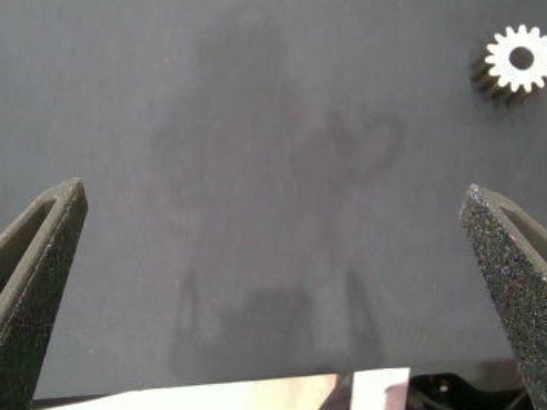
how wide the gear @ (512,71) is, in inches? Just about 1.6 in.
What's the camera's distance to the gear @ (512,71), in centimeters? The depth is 30.0 cm.
